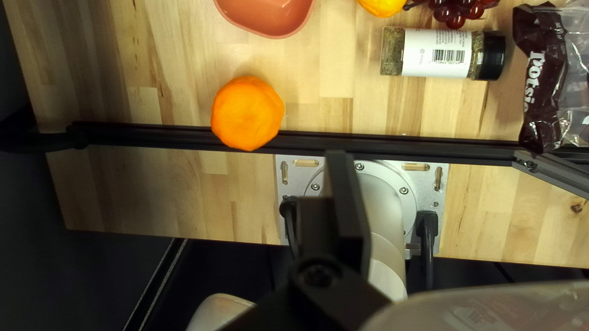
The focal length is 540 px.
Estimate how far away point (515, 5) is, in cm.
48.2
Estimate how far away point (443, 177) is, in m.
0.579
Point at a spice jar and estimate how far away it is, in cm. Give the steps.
Pixel: (424, 53)
Edges: (381, 50), (505, 56)
Size in pixels = sqrt((505 - 381)^2 + (56 - 50)^2) = 124 px
True size ≈ 10.7 cm
Depth = focal length * true size / size in pixels = 540 * 10.7 / 124 = 46.6 cm
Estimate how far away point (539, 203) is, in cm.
58.0
